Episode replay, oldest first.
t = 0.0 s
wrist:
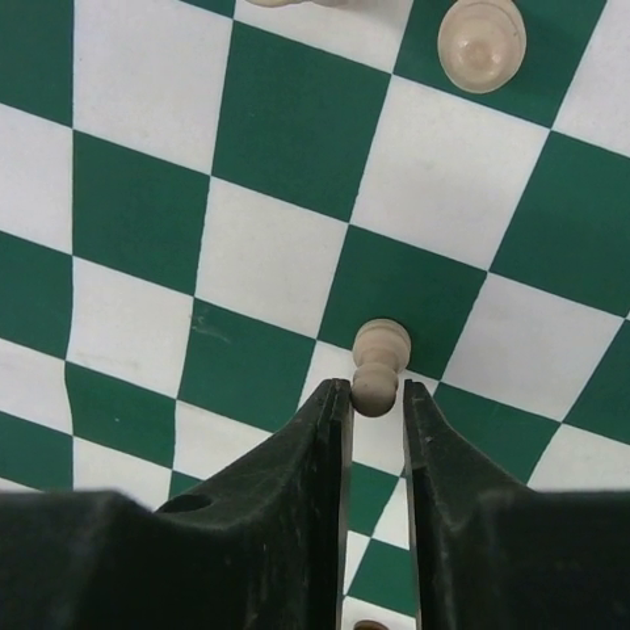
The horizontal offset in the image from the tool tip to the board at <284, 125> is 2.1 centimeters to the left.
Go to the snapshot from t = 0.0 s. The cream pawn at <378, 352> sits 1.0 centimeters from the gripper's fingertips.
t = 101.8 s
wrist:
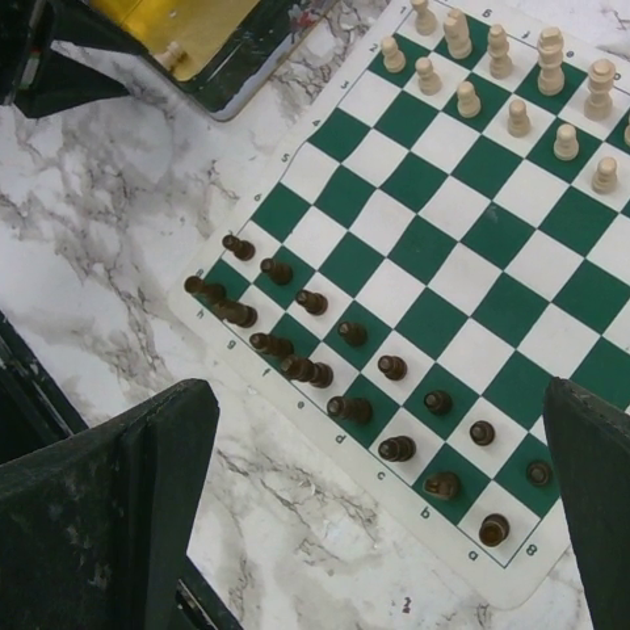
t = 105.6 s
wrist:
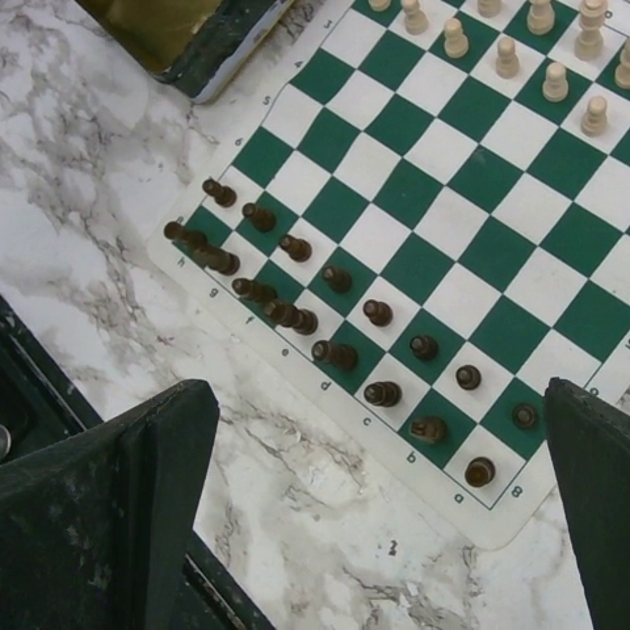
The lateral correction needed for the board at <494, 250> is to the right.
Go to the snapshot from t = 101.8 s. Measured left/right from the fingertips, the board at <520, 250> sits 8.7 centimeters to the right.
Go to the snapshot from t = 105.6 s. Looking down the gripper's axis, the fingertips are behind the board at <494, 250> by 18.8 centimeters.
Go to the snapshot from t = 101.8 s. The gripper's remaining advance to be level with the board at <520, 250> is 19.6 centimeters.
